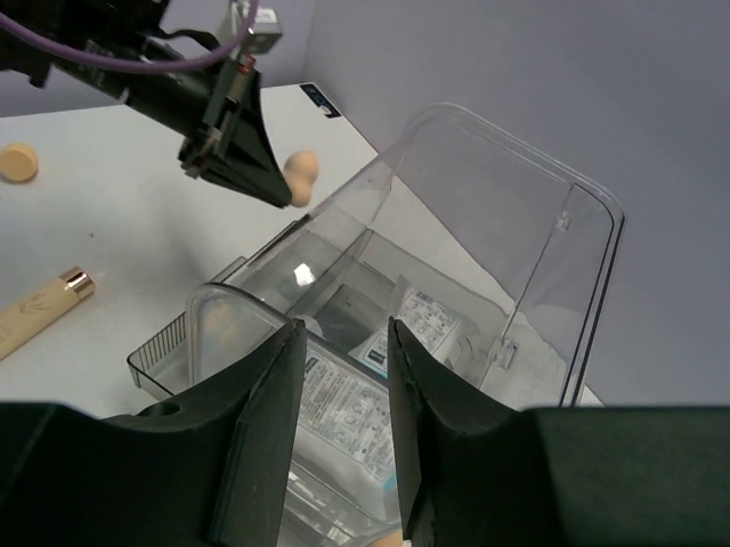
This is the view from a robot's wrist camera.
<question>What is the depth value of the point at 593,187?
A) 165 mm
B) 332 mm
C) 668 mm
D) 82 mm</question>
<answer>B</answer>
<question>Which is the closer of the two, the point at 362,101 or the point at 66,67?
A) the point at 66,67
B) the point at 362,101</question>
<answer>A</answer>
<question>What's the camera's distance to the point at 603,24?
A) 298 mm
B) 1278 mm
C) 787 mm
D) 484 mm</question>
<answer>D</answer>
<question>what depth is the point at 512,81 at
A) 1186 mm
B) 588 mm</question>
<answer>B</answer>
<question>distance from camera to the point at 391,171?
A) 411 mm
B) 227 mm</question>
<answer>A</answer>
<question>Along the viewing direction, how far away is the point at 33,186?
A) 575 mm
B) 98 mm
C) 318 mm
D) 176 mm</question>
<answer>A</answer>
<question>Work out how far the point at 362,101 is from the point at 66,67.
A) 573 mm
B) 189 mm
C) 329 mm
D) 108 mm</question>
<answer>A</answer>
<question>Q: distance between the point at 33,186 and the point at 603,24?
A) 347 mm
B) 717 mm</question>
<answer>B</answer>
